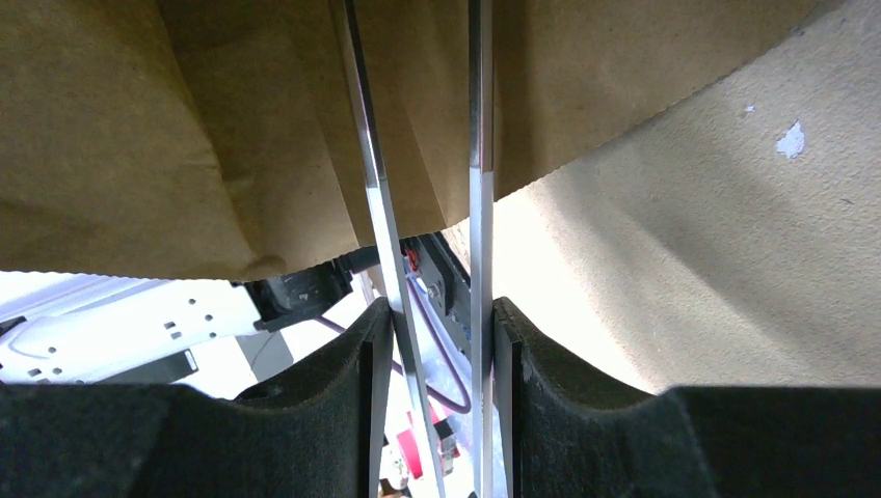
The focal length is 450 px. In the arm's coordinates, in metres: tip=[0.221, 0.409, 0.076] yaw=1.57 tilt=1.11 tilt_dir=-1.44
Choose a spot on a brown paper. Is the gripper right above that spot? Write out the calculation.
Brown paper: pixel (185, 168)
Going straight down, the gripper lands at: (597, 233)
Gap right in the picture ≈ -0.047 m
Gap up in the picture ≈ 0.046 m
Picture right, in the arm's axes = (cos(yaw), sin(yaw)) = (cos(1.57), sin(1.57)) = (0.001, 1.000)
Picture up, in the arm's axes = (-sin(yaw), cos(yaw)) = (-1.000, 0.001)
Move = gap right * picture right + gap up * picture up = -0.047 * (0.001, 1.000) + 0.046 * (-1.000, 0.001) = (-0.046, -0.047) m
Goal = tip + move = (0.221, 0.409) + (-0.046, -0.047) = (0.175, 0.362) m
Distance to move = sqrt((-0.046)^2 + (-0.047)^2) = 0.066 m
Lined up (within 0.02 m)? 0.066 >= 0.02, so no
